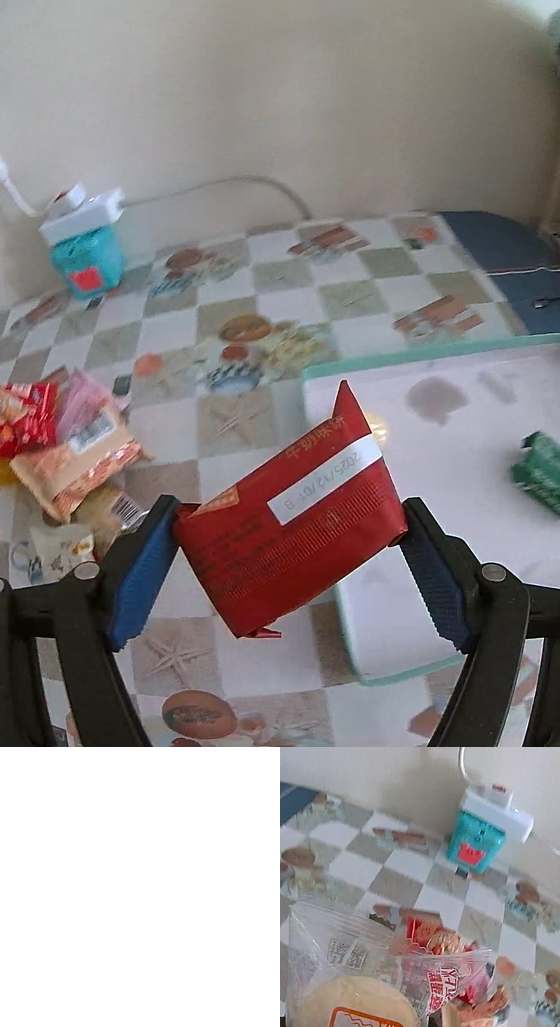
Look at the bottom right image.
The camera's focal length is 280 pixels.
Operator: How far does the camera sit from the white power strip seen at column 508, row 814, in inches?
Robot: 15.9 in
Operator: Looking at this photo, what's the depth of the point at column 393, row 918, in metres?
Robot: 0.358 m
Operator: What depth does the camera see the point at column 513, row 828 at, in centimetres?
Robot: 41.4 cm
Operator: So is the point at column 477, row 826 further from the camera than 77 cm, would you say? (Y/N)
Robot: N
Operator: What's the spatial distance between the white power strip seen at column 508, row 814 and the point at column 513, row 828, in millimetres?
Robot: 24 mm
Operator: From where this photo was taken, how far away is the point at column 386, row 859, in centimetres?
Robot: 43.3 cm
